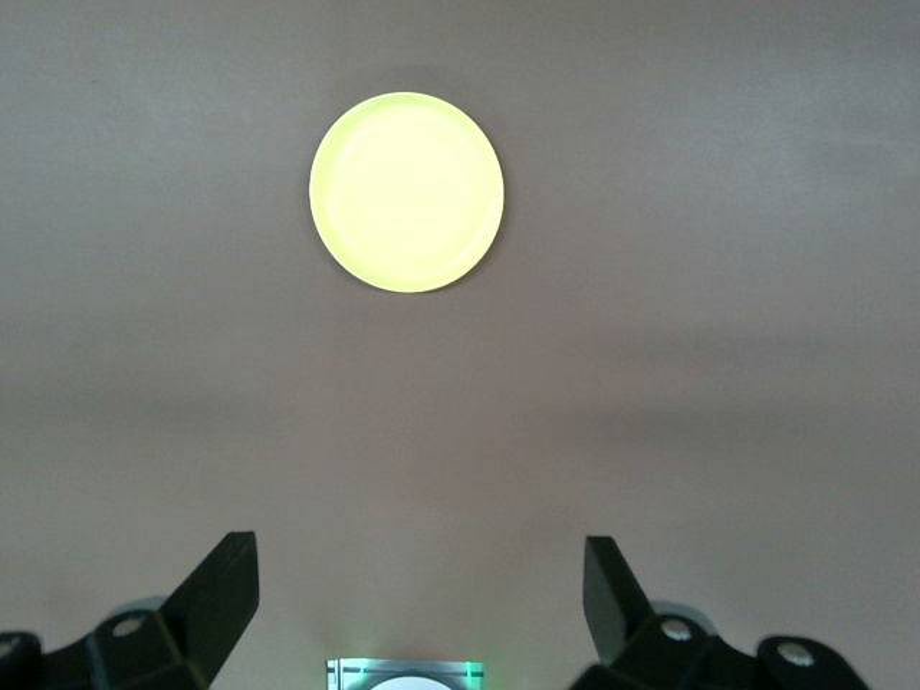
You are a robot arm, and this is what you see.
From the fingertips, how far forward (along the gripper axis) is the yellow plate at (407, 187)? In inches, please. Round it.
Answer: It's 16 in.
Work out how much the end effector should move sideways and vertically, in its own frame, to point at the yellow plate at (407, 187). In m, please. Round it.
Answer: It's 0.04 m to the left and 0.17 m up in the gripper's frame.
